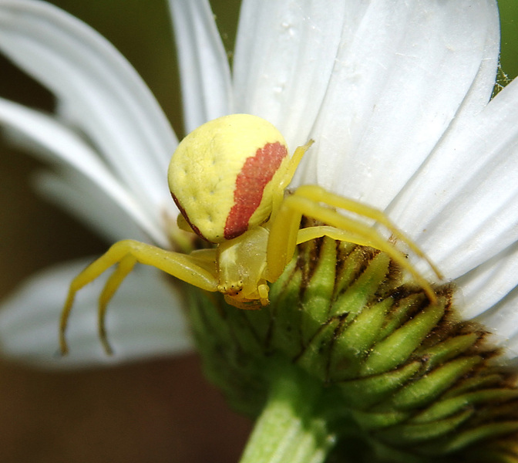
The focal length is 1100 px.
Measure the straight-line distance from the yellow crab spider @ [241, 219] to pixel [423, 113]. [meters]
approx 0.012 meters
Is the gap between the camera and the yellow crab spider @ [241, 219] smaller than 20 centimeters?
yes
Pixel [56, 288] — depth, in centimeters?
9.1 centimeters from the camera.
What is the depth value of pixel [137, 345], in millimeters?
Roughly 87 millimeters from the viewpoint.
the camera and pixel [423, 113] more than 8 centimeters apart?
no
